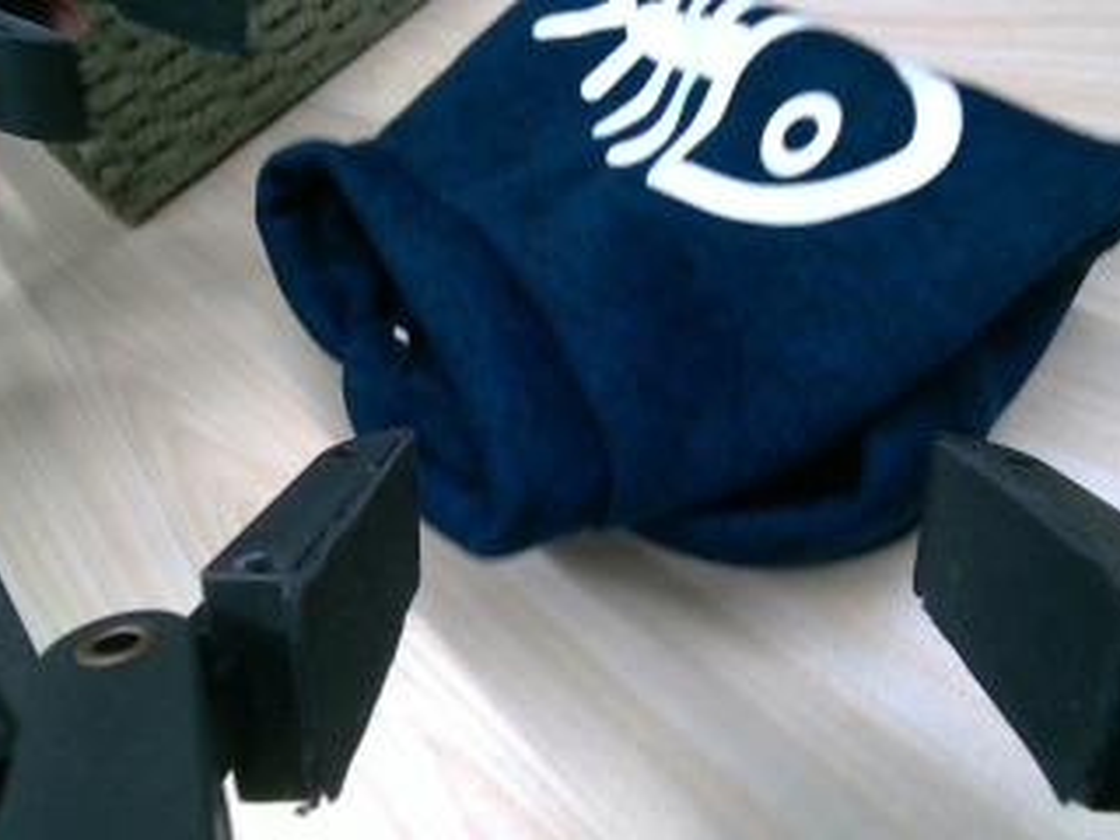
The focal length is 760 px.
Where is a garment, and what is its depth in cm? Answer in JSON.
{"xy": [712, 264], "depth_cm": 17.5}
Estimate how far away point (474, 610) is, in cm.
19.5
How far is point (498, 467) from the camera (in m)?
0.147
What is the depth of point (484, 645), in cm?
18.9
